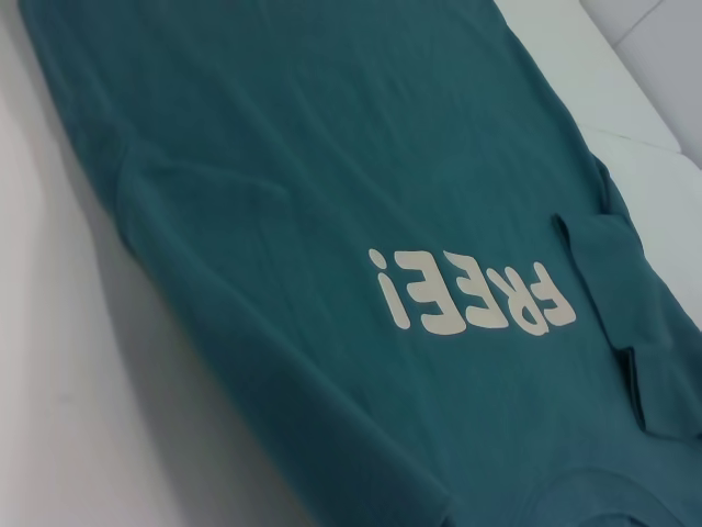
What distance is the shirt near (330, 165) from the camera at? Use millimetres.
~381 millimetres
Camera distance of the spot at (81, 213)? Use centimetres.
~27.1 centimetres
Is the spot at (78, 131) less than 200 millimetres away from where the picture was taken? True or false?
False
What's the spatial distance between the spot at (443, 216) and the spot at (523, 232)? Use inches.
~3.3 inches
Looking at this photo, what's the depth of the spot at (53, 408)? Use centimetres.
~22.1 centimetres
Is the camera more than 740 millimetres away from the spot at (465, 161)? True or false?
False
